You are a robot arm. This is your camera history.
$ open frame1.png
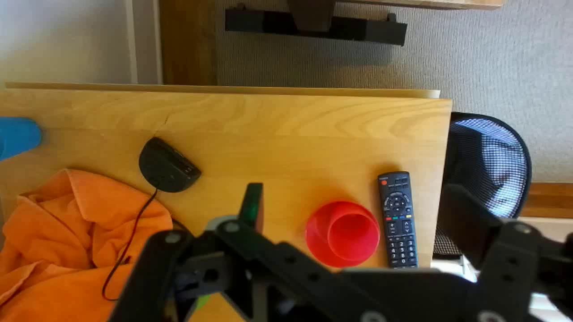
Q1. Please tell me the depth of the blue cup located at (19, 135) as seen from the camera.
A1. Approx. 539 millimeters

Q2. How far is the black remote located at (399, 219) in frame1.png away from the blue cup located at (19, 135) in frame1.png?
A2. Approx. 636 millimeters

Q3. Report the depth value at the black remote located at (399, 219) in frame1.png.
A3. Approx. 537 millimeters

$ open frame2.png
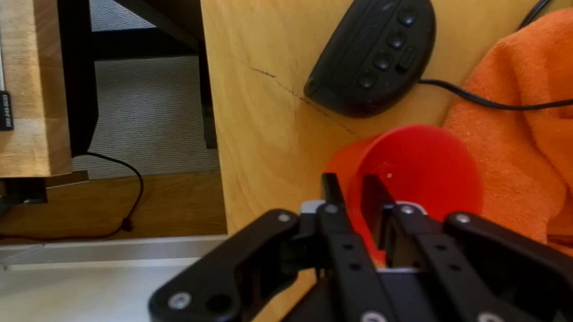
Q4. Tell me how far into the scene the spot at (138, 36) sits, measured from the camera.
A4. Approx. 1027 millimeters

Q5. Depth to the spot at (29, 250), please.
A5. Approx. 1182 millimeters

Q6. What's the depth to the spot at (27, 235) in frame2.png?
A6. Approx. 1254 millimeters

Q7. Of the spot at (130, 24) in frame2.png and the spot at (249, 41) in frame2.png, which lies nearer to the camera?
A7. The spot at (249, 41) in frame2.png

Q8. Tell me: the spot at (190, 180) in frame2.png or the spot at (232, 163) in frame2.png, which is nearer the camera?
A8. The spot at (232, 163) in frame2.png

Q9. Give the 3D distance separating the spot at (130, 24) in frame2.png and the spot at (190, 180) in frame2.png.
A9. Approx. 535 millimeters

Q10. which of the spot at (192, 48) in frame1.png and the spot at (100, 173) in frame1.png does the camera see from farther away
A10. The spot at (192, 48) in frame1.png

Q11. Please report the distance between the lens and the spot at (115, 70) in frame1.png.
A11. Approx. 1063 millimeters

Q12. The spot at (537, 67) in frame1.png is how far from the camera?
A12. Approx. 1179 millimeters

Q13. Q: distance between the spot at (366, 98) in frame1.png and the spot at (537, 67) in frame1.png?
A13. Approx. 1037 millimeters

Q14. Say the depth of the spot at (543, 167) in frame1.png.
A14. Approx. 1271 millimeters

